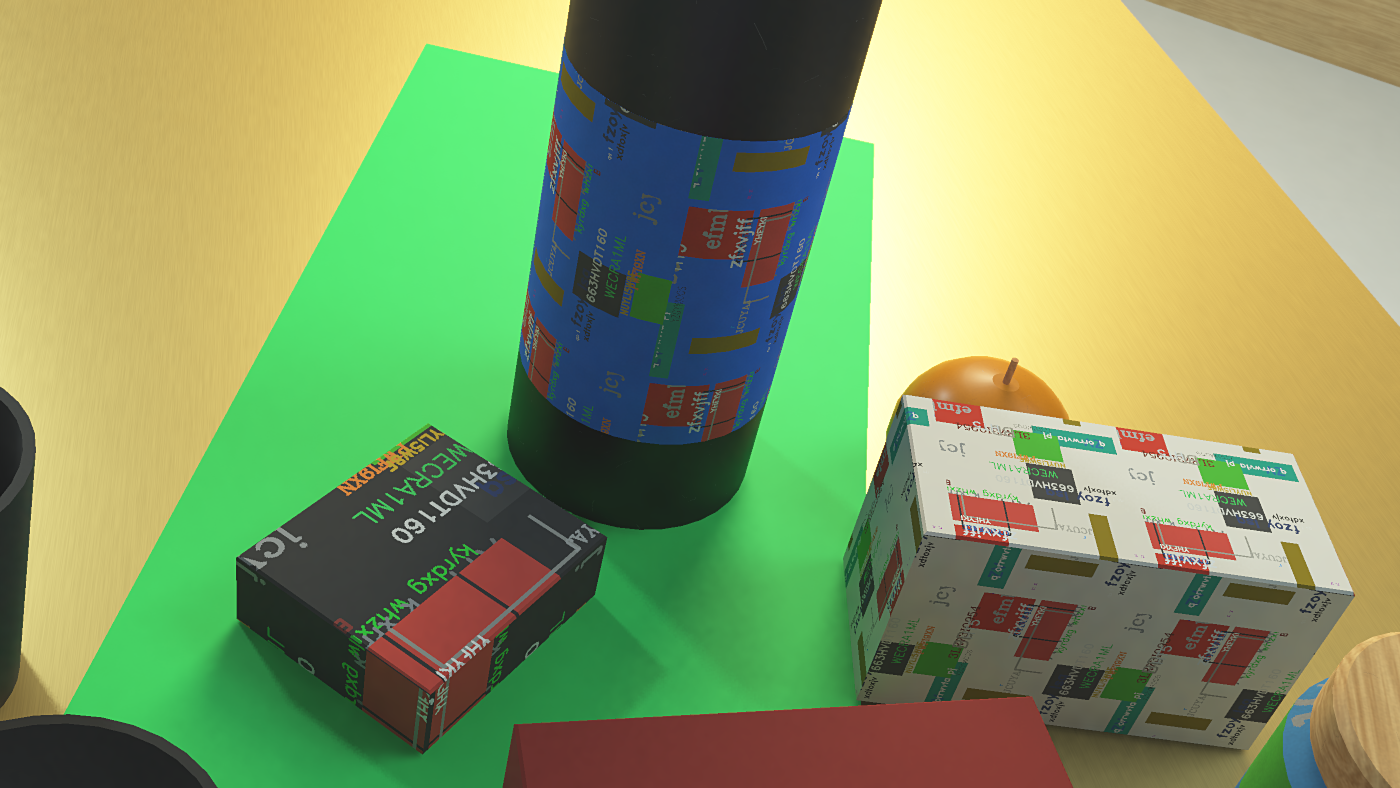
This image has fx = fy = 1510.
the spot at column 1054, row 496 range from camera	45.1cm
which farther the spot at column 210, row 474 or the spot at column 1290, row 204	The spot at column 1290, row 204
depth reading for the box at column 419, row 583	44.2cm
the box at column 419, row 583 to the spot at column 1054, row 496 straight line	19.0cm
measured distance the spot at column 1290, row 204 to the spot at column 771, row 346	42.1cm
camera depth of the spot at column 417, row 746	43.0cm
